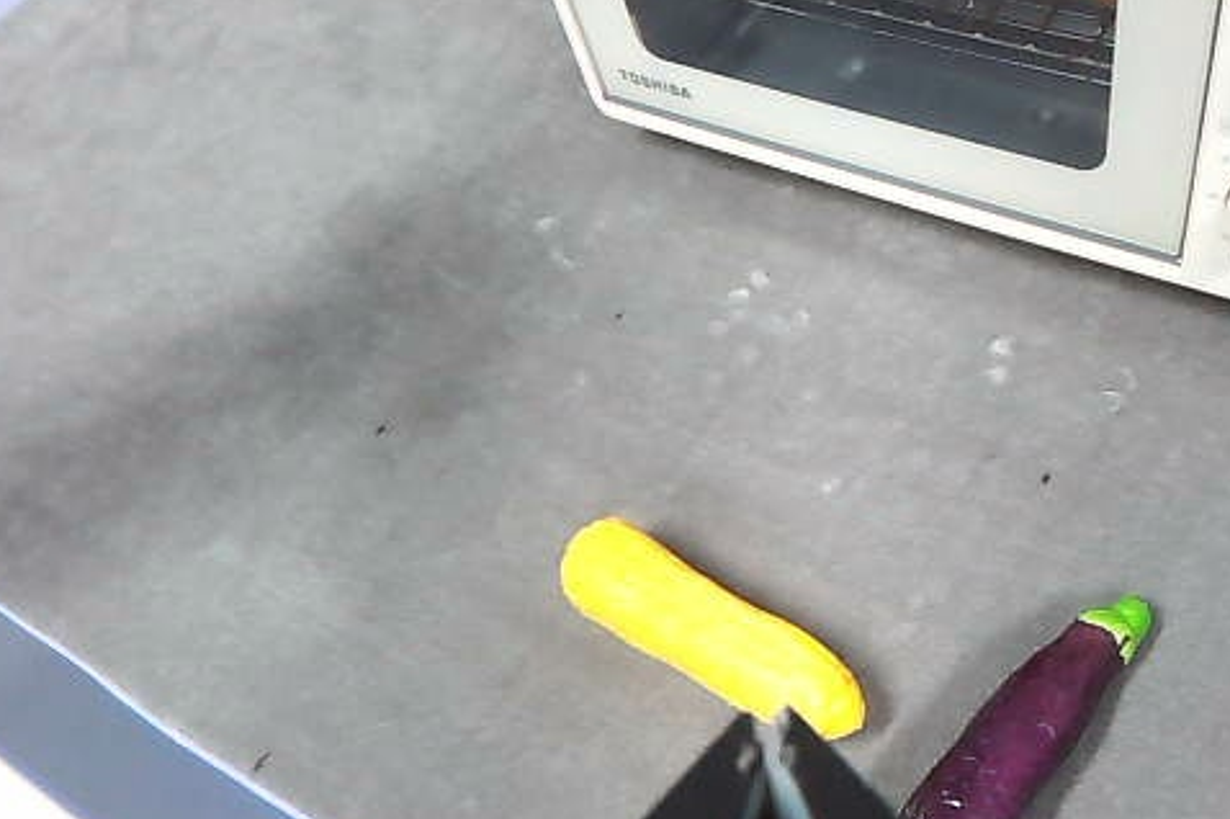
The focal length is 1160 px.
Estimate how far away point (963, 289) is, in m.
0.513
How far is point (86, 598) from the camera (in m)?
0.510
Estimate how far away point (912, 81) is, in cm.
45.6
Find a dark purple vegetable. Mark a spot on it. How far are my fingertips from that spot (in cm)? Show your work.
Where the fingertips would meet: pixel (768, 740), depth: about 13.4 cm
Dark purple vegetable: pixel (968, 804), depth: about 36.2 cm
Ahead = object depth - fingertip depth = 36.2 - 13.4 = 22.8 cm
Right of the fingertips: about 6.2 cm
Down from the fingertips: about 6.4 cm
Straight-line distance = sqrt(ahead^2 + right^2 + down^2) = sqrt(22.8^2 + 6.2^2 + 6.4^2) = 24.5 cm
